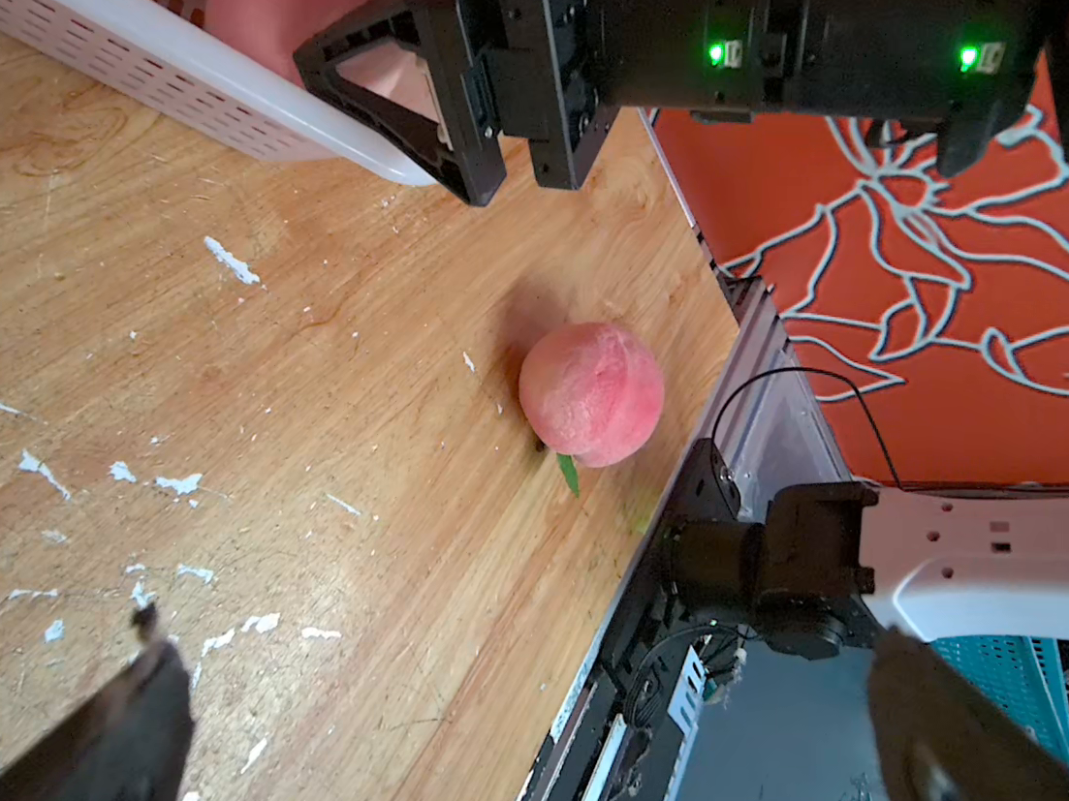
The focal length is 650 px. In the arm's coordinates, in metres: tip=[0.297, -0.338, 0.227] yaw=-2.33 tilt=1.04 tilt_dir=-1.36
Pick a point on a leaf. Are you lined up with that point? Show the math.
Leaf: at (568, 473)
Where the gripper would land, going straight down: (112, 595)
Error right in the picture ≈ 0.226 m
Error up in the picture ≈ 0.053 m
Picture right, in the arm's axes = (cos(yaw), sin(yaw)) = (cos(-2.33), sin(-2.33)) = (-0.688, -0.725)
Picture up, in the arm's axes = (-sin(yaw), cos(yaw)) = (0.725, -0.688)
Move = error right × picture right + error up × picture up = 0.226 × (-0.688, -0.725) + 0.053 × (0.725, -0.688) = (-0.117, -0.200) m
Goal = tip + move = (0.297, -0.338) + (-0.117, -0.200) = (0.180, -0.538) m
Length of the move = √((-0.117)² + (-0.200)²) = 0.232 m
Lined up (within 0.02 m)? 0.232 ≥ 0.02, so no
